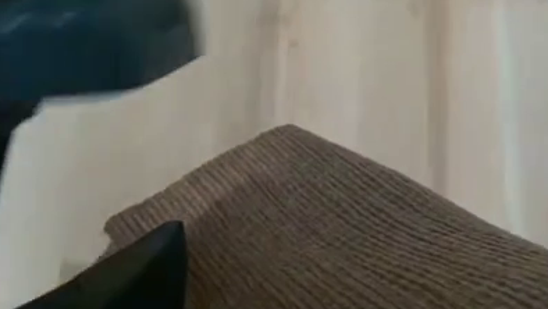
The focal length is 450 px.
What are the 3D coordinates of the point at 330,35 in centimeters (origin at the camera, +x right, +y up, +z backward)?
(3.6, 7.6, -29.0)

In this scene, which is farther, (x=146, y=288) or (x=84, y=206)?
(x=84, y=206)

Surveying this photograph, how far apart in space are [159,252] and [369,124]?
210 mm

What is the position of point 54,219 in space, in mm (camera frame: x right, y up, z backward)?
(-133, -39, -271)

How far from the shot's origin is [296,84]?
11.15 inches

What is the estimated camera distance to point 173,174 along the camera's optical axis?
0.898ft

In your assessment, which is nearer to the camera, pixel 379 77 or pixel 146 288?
pixel 146 288

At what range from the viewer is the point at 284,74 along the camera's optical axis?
285 mm

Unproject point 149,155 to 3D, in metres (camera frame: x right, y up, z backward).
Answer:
(-0.076, -0.001, -0.278)

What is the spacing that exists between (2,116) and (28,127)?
18.9 cm

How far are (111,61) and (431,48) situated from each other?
25.0 cm

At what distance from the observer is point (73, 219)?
270 millimetres

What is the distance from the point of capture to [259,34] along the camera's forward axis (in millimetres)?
292

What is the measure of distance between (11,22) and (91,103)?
0.746 feet

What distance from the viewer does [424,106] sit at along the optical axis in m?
0.28

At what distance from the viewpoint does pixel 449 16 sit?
0.29 meters

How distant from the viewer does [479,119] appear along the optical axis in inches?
10.70

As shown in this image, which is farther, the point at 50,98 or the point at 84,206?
the point at 84,206

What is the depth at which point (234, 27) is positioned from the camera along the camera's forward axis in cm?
29.5

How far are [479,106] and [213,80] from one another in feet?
0.54

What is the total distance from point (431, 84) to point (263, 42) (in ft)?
0.36
